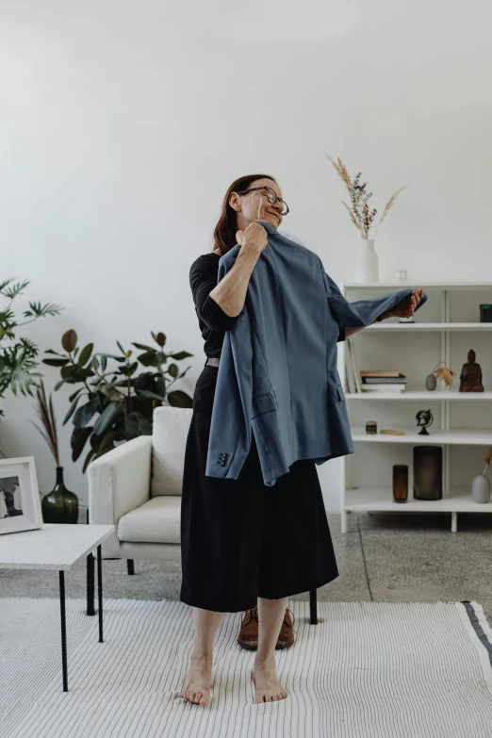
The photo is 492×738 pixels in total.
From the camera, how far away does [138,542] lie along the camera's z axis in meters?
2.71

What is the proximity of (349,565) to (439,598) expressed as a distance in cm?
55

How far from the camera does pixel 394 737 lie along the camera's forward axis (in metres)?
1.78

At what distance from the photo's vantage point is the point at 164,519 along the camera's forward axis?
8.82ft

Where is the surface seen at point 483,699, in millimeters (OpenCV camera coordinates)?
(650, 907, 1968)

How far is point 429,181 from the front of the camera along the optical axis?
13.5 feet

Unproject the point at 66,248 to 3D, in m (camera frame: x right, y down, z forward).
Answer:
(-1.10, -0.74, 4.38)

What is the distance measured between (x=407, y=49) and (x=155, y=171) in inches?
63.1

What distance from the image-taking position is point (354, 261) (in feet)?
13.7

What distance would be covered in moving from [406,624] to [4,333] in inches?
104

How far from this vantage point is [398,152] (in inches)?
162

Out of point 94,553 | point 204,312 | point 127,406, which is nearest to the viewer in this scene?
point 204,312

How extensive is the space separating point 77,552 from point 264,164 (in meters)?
2.79

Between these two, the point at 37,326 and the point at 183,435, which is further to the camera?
the point at 37,326

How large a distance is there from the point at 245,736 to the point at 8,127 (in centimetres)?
384

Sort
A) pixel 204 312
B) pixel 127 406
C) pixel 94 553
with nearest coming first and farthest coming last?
pixel 204 312
pixel 94 553
pixel 127 406

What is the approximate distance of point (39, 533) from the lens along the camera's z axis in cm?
234

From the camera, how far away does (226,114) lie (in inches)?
166

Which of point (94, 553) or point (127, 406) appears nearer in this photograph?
point (94, 553)

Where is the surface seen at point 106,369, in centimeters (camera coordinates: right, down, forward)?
(-84, 1, 431)

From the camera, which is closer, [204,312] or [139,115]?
[204,312]

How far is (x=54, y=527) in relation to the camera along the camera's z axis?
7.95 feet

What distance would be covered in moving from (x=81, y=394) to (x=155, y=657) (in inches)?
80.7
